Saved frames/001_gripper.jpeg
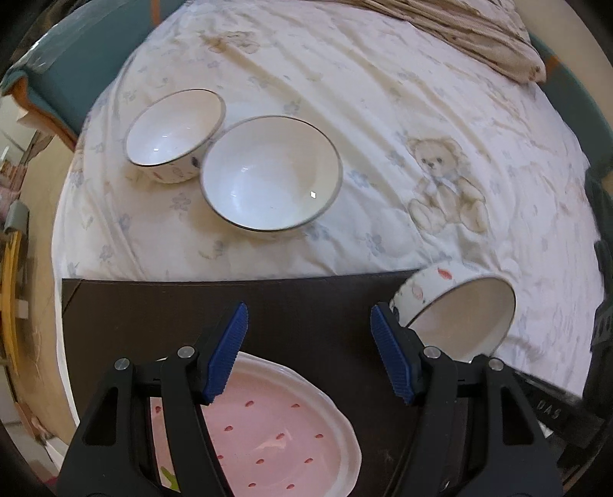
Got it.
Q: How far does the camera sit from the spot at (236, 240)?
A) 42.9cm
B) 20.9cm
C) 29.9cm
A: B
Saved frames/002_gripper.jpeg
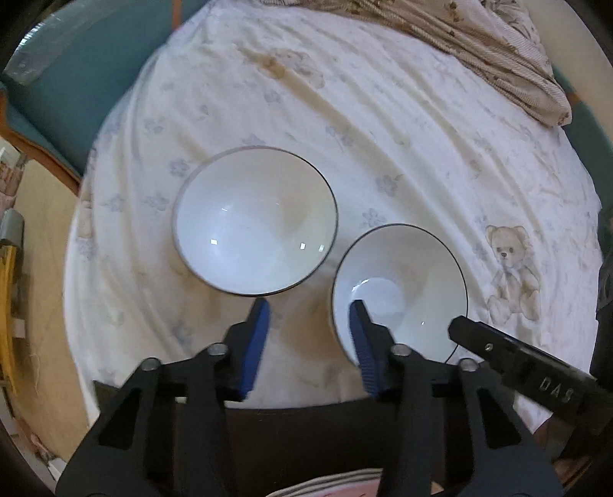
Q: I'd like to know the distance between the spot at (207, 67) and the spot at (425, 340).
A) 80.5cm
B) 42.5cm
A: B
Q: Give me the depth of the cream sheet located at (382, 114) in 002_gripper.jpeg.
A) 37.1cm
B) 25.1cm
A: B
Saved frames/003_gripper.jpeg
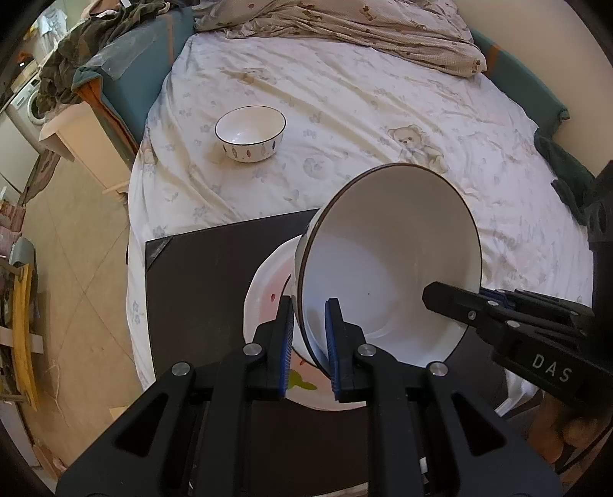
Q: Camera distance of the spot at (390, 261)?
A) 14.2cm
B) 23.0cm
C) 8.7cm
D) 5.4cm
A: A
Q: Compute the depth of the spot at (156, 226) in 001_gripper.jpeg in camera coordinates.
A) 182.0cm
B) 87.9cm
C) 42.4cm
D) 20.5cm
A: D
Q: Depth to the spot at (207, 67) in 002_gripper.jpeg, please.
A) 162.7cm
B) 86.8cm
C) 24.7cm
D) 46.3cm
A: C
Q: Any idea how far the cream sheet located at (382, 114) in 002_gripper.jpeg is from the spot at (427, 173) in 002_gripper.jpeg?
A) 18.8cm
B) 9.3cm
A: B
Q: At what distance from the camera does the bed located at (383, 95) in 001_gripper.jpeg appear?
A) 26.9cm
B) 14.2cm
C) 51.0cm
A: A
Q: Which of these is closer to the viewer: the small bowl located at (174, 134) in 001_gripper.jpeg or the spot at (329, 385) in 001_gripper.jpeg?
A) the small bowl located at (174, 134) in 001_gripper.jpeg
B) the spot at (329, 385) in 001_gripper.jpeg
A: B
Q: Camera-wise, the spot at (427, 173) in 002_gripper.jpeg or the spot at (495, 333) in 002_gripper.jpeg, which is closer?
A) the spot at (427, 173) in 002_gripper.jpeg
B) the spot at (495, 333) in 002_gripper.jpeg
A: B
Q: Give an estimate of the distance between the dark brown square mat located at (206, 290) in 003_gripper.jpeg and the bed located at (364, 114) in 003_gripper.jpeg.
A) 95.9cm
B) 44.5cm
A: B
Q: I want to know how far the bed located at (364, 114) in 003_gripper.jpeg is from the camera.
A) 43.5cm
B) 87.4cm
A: A
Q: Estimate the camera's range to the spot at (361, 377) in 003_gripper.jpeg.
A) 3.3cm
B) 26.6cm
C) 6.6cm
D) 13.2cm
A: C
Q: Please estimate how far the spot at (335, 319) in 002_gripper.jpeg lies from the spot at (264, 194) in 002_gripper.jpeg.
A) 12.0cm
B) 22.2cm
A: A
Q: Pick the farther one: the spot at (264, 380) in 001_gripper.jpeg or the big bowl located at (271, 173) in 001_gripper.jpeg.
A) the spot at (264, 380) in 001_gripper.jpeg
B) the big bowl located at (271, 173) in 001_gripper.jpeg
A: B
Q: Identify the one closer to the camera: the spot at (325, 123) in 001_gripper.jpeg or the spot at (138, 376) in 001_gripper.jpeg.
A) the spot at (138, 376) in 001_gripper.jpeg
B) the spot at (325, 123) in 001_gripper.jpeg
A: A
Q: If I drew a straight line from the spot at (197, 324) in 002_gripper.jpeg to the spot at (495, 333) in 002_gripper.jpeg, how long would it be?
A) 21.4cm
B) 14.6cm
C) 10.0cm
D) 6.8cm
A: A
